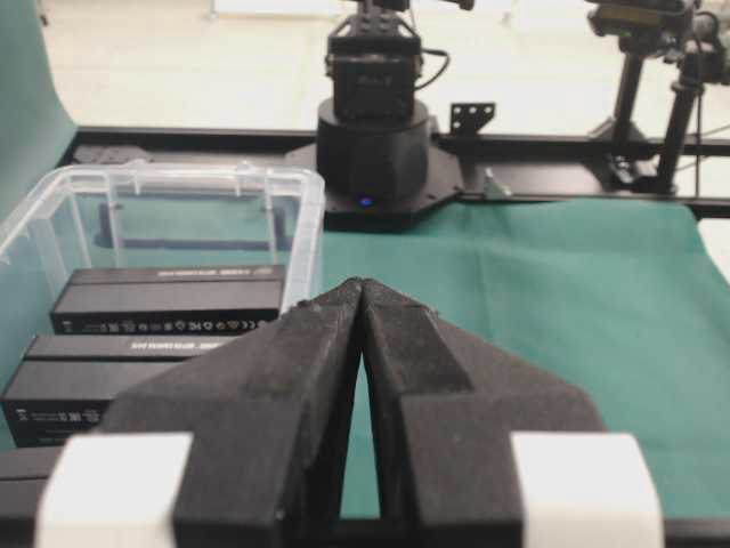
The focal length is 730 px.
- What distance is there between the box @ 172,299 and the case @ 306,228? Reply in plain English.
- Close to 10.9 centimetres.
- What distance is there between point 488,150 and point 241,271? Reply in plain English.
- Close to 52.4 centimetres.
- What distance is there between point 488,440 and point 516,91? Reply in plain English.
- Close to 280.9 centimetres.
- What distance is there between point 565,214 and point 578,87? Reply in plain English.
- Close to 217.3 centimetres.
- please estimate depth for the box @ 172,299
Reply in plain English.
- Looks like 49.3 centimetres.
